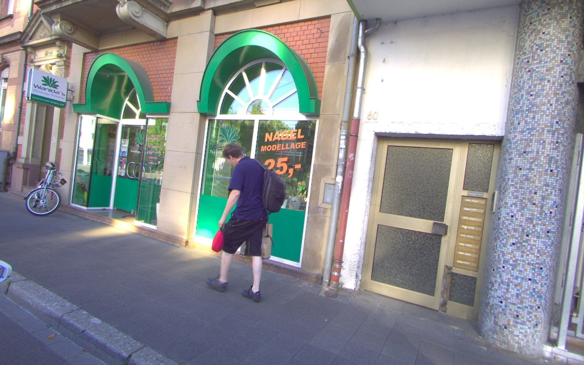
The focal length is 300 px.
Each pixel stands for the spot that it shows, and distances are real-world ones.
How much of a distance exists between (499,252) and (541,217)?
504 millimetres

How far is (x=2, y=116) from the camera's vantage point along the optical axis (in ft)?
36.0

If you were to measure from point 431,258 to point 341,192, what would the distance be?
4.81 ft

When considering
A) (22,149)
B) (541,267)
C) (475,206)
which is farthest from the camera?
(22,149)

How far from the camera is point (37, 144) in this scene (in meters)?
9.06

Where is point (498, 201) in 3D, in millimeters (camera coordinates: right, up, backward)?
(2342, -120, -3420)

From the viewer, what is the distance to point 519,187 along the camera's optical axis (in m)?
3.11

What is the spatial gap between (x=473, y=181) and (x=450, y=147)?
0.50 m

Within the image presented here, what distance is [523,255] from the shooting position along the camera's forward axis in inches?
120

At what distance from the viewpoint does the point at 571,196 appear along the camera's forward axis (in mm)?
3185

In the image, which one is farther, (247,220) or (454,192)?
(454,192)

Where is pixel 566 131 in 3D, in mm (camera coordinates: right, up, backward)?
(2677, 559, -2940)

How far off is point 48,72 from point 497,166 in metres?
11.0

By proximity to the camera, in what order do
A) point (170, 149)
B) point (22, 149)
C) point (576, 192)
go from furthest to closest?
point (22, 149) → point (170, 149) → point (576, 192)

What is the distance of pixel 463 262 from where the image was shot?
3832 mm

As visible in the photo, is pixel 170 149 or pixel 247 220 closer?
pixel 247 220

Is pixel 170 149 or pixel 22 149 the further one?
pixel 22 149

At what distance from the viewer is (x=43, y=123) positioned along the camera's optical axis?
913 centimetres

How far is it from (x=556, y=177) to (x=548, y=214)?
0.36 metres

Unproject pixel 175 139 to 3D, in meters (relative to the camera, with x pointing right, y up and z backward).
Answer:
(-2.28, 0.95, -5.81)

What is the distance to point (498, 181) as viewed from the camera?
3.69 meters

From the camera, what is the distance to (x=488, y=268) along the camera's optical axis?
11.8 feet

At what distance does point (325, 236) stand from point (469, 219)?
189 centimetres
